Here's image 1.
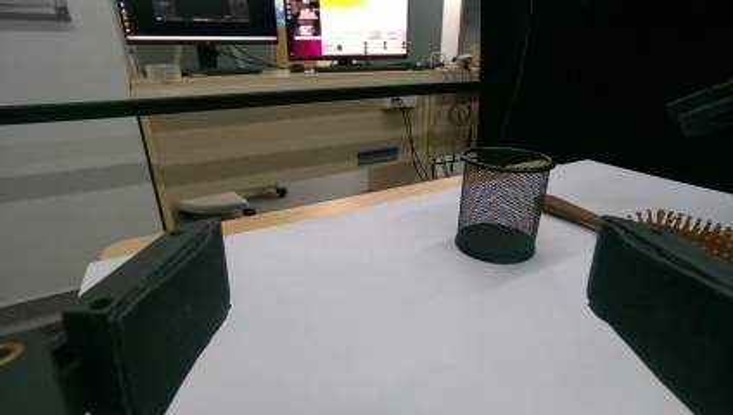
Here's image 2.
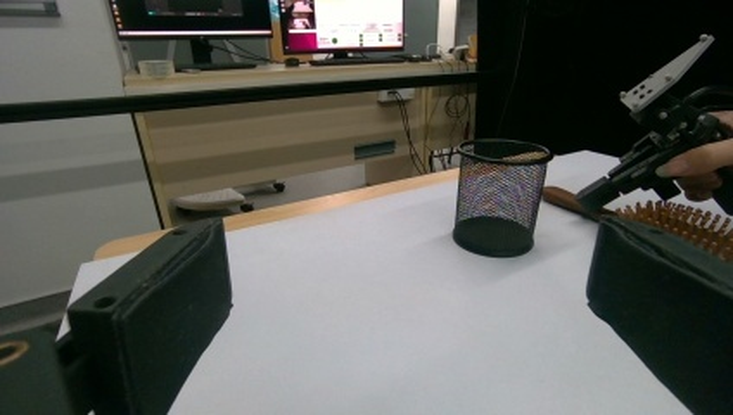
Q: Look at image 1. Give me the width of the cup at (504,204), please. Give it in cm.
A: About 7.7 centimeters.
